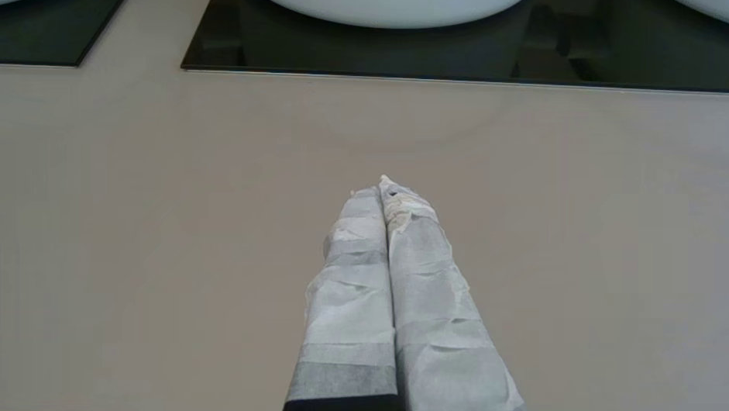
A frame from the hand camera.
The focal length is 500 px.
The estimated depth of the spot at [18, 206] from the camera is 29 cm.
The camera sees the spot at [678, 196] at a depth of 31 cm.
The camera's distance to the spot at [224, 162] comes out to 32 cm.
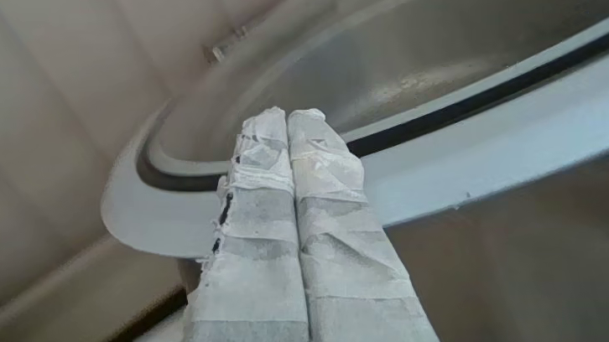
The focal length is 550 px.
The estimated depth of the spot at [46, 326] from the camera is 45 cm.
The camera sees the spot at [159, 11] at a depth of 40 cm.
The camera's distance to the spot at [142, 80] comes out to 41 cm.
